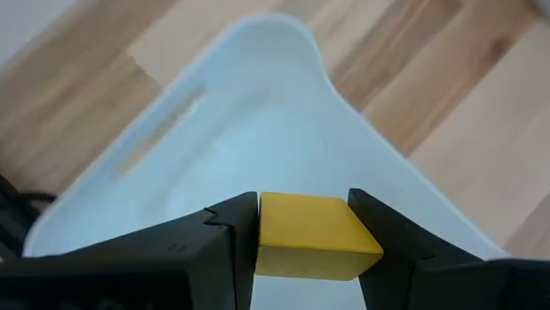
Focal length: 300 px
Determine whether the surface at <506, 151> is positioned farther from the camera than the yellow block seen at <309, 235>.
yes
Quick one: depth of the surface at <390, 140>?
20 cm
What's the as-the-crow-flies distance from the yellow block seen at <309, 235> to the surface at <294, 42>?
15 cm
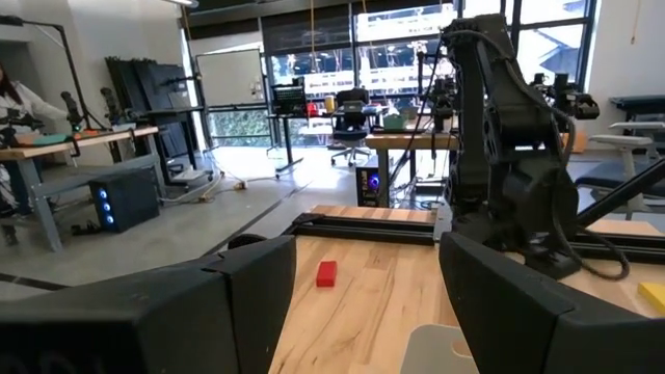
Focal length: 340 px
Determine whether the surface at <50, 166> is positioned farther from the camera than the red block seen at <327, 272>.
yes
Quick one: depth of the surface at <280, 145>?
511 cm
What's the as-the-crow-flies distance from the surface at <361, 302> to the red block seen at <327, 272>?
9 cm
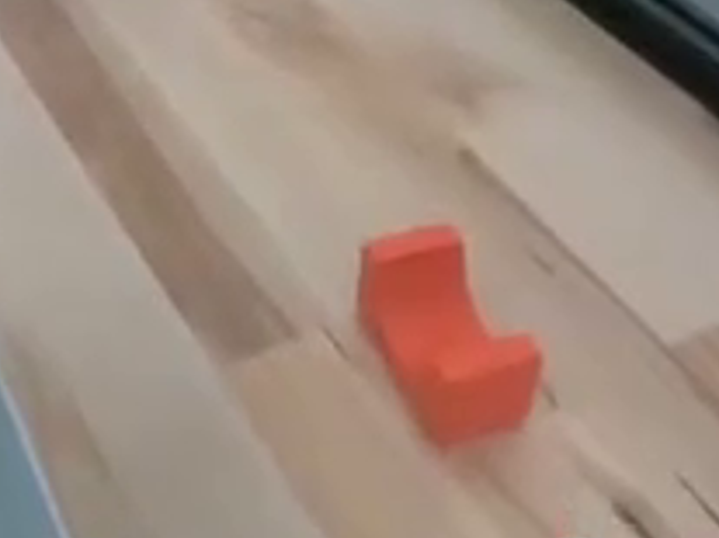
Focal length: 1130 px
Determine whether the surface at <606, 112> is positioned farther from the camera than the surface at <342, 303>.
yes
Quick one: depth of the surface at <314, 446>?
33 cm
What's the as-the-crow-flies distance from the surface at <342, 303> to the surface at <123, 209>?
9 cm
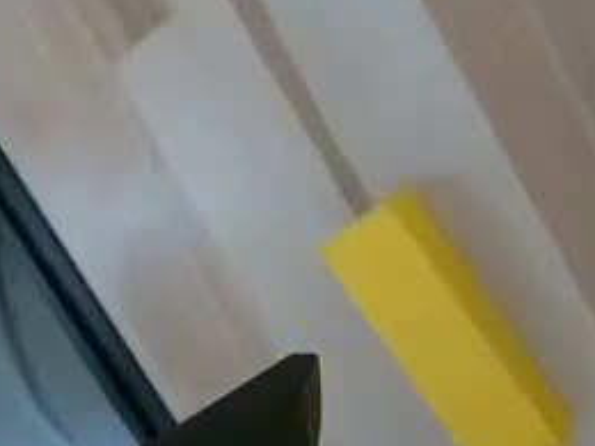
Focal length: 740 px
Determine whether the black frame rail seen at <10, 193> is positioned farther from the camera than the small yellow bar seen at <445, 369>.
yes
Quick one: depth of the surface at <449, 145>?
17 cm
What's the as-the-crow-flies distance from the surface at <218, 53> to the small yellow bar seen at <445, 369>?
10 cm
